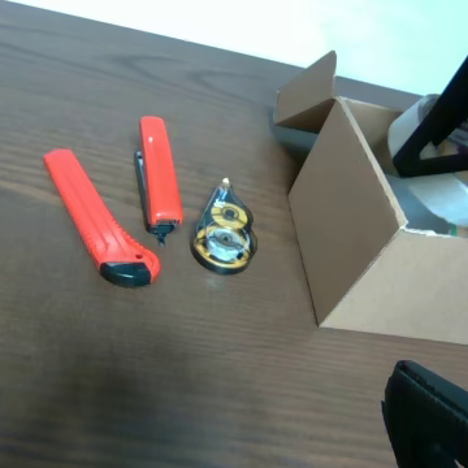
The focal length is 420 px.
The side offset from the fingertips to the red utility knife seen at (x=128, y=265) works out to 1.5 inches left.
The side offset from the fingertips to the white tape roll seen at (x=466, y=196) works out to 6.8 inches right.
Measured from the camera, the red utility knife seen at (x=128, y=265) is 10.4 inches away.
